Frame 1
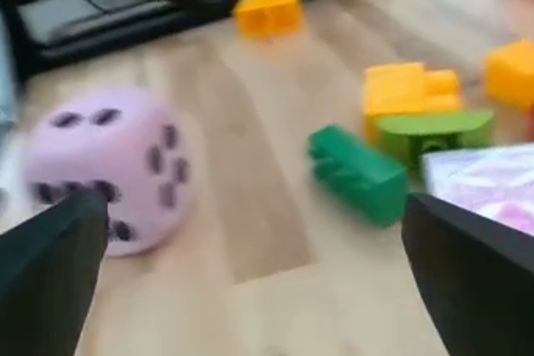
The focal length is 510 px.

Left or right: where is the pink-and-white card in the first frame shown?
Right
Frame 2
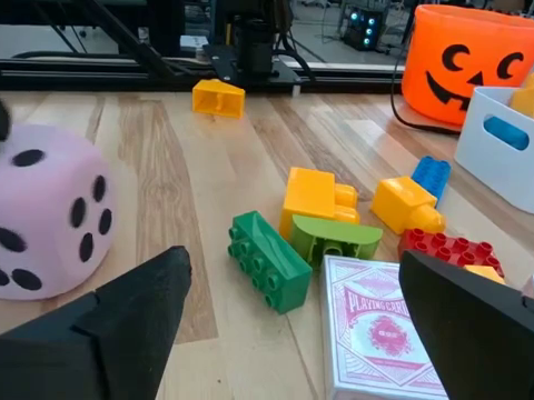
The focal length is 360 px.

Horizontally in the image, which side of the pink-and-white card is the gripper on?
Left
